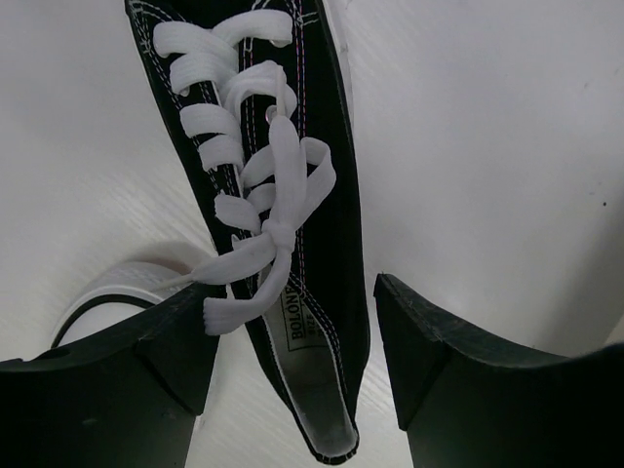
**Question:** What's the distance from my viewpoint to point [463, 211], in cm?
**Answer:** Its depth is about 21.2 centimetres.

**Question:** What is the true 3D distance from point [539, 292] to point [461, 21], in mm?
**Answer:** Around 158 millimetres, point to point.

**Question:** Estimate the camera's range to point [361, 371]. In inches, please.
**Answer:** Its depth is about 7.3 inches.

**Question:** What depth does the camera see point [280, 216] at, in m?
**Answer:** 0.128 metres, roughly.

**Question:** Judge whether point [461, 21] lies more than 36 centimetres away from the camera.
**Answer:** no

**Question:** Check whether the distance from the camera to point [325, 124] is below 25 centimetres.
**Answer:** yes

